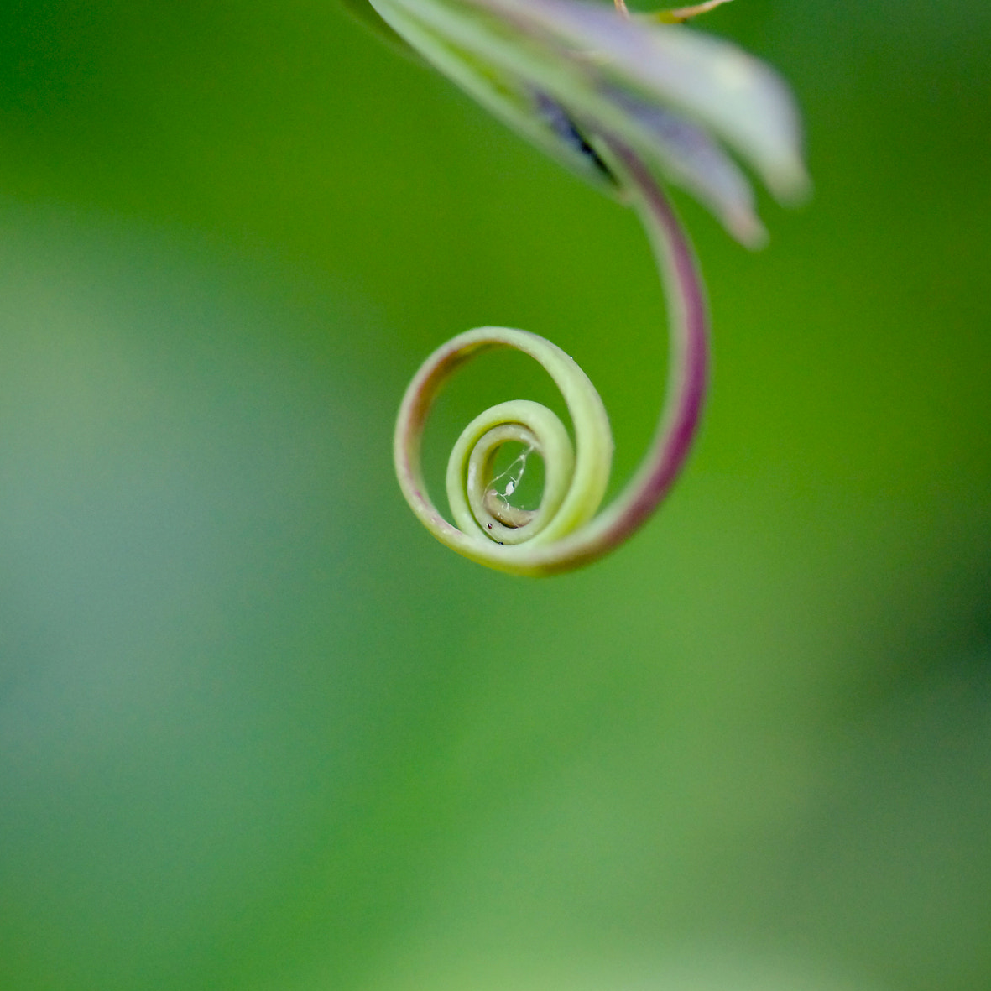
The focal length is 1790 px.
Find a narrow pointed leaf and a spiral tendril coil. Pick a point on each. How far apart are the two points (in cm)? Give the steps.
Narrow pointed leaf: pixel (603, 51), depth: about 7.3 cm
Spiral tendril coil: pixel (550, 438), depth: about 8.4 cm
Gap across the image: about 1.6 cm
Depth gap = 8.4 - 7.3 = 1.1 cm
Straight-line distance = sqrt(gap across the image^2 + depth gap^2) = sqrt(1.6^2 + 1.1^2) = 1.9 cm
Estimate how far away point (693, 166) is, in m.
0.074
